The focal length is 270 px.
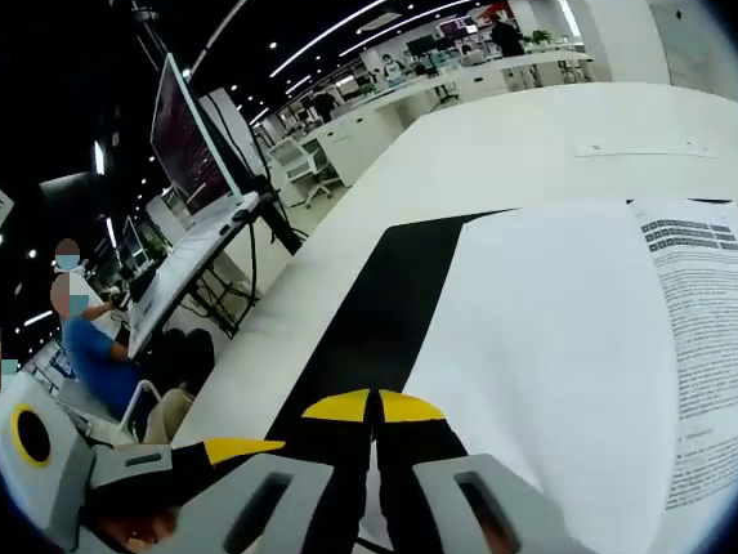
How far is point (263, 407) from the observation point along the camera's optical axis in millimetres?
234

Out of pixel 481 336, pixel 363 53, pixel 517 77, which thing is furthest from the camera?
pixel 363 53

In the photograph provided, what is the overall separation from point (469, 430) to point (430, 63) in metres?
5.68

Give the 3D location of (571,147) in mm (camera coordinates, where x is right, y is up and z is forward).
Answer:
(298, 190, 285)

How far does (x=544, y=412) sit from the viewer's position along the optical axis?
0.376ft

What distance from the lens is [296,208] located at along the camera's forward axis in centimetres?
328.8

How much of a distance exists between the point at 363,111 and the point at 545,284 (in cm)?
249.4

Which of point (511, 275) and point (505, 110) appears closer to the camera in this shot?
point (511, 275)

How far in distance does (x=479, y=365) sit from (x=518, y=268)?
8.9 cm

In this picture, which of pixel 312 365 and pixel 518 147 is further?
pixel 518 147

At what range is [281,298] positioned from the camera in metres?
0.37

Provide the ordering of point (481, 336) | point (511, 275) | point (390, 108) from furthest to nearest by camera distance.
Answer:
point (390, 108), point (511, 275), point (481, 336)

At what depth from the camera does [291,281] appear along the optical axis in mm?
394

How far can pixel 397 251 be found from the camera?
31.0 cm

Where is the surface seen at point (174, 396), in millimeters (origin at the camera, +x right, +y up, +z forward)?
(-532, -327, 552)

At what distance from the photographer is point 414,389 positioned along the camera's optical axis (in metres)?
0.18

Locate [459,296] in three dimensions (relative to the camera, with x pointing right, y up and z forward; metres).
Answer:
(0.074, -0.016, 0.214)

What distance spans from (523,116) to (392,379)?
1.954 feet

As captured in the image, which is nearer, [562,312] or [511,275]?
[562,312]

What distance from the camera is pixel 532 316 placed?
16.3 cm

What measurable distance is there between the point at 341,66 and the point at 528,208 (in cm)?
637.5

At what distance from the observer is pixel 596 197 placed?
0.656ft

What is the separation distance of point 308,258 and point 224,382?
0.741ft
